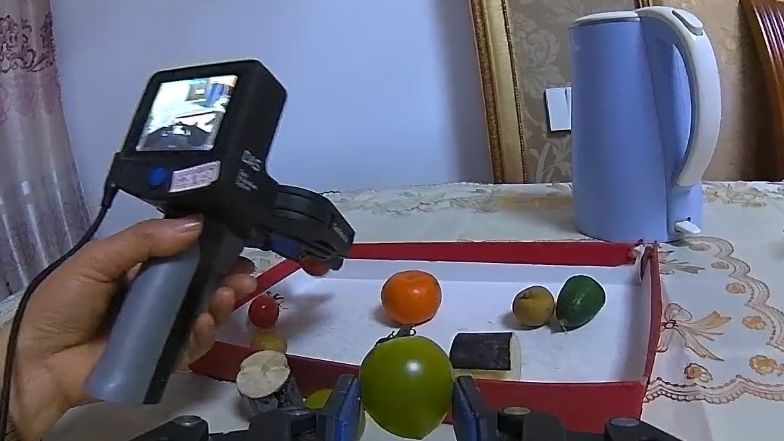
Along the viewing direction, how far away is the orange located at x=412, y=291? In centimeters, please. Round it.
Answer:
It's about 36 cm away.
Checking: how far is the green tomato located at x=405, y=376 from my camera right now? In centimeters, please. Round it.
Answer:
About 14 cm.
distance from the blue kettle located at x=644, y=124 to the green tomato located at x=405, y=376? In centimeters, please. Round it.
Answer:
It's about 40 cm.
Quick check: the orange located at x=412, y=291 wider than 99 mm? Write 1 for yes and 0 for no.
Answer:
0
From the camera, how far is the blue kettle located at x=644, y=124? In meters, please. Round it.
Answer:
It's roughly 0.42 m from the lens.
